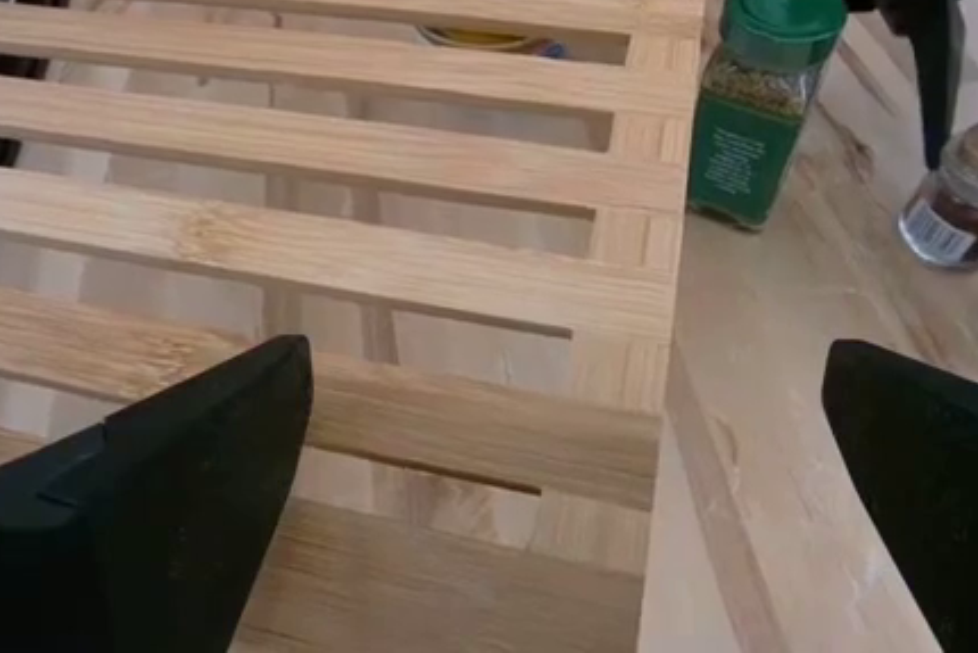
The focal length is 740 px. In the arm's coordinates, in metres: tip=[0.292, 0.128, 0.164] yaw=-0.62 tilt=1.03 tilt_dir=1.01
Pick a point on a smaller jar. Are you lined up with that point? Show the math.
Smaller jar: pixel (974, 194)
Spot straight below the gripper: (552, 391)
Gap right in the picture ≈ 0.170 m
Gap up in the picture ≈ 0.145 m
Picture right, in the arm's axes = (cos(yaw), sin(yaw)) = (cos(-0.62), sin(-0.62)) = (0.814, -0.581)
Picture up, in the arm's axes = (-sin(yaw), cos(yaw)) = (0.581, 0.814)
Move = gap right × picture right + gap up × picture up = 0.170 × (0.814, -0.581) + 0.145 × (0.581, 0.814) = (0.223, 0.019) m
Target = tip + move = (0.292, 0.128) + (0.223, 0.019) = (0.515, 0.147) m
Length of the move = √(0.223² + 0.019²) = 0.224 m
Lined up (within 0.02 m)? 0.224 ≥ 0.02, so no
